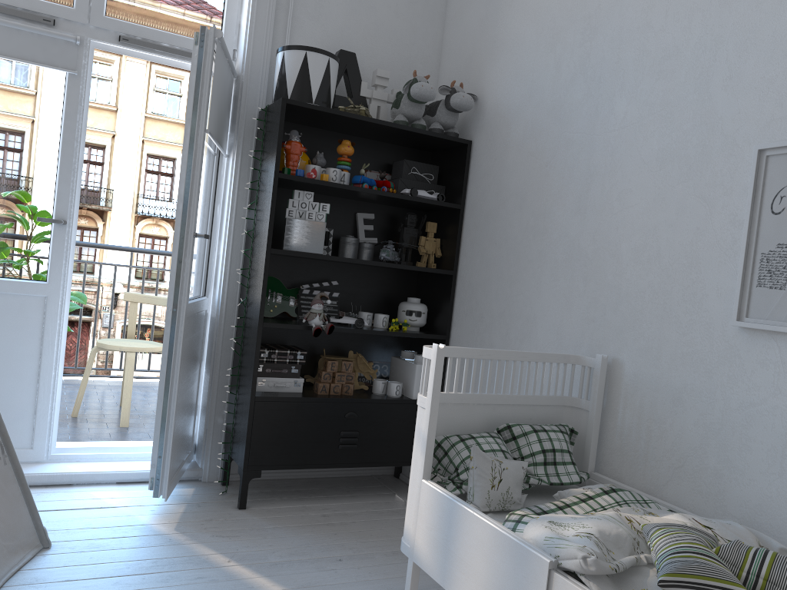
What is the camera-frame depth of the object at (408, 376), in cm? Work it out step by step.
Opposite edges: (416, 354), (416, 399)
Real size parallel to the image plane ≈ 21.8 cm
Size in pixels = 399 - 354 = 45 px
Focal length ≈ 680 px
Distance = focal length × real size / size in pixels = 680 × 21.8 / 45 = 329.4 cm
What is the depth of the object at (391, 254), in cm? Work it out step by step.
Opposite edges: (359, 244), (417, 250)
Real size parallel to the image plane ≈ 27.2 cm
Size in pixels = √((417 - 359)² + (250 - 244)²) = 58 px
Distance = focal length × real size / size in pixels = 680 × 27.2 / 58 = 318.9 cm
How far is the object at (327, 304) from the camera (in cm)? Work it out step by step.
Opposite edges: (298, 300), (338, 300)
Real size parallel to the image plane ≈ 18.6 cm
Size in pixels = 338 - 298 = 40 px
Distance = focal length × real size / size in pixels = 680 × 18.6 / 40 = 316.2 cm
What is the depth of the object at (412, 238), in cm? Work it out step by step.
Opposite edges: (416, 214), (401, 263)
Real size parallel to the image plane ≈ 24.6 cm
Size in pixels = √((416 - 401)² + (263 - 214)²) = 51 px
Distance = focal length × real size / size in pixels = 680 × 24.6 / 51 = 328.0 cm
